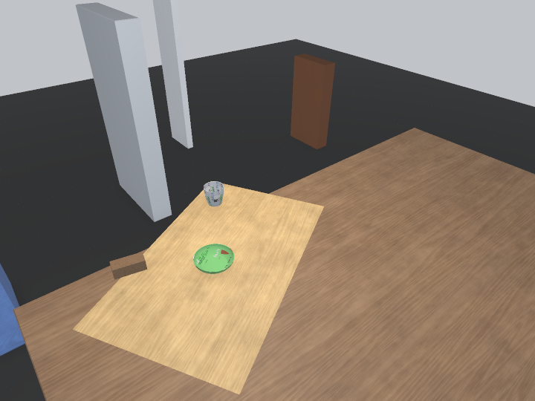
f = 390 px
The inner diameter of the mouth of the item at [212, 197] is 5.4 cm.
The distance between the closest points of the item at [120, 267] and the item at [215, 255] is 10.9 cm.
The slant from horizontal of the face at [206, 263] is 0 deg.
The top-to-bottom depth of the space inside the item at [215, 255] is 1.9 cm.
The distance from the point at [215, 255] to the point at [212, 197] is 20.5 cm.
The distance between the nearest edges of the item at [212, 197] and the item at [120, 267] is 25.5 cm.
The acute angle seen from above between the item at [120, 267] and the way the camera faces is 63 deg.
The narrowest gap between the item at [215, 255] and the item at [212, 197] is 18.3 cm.
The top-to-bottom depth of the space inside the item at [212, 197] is 4.9 cm.
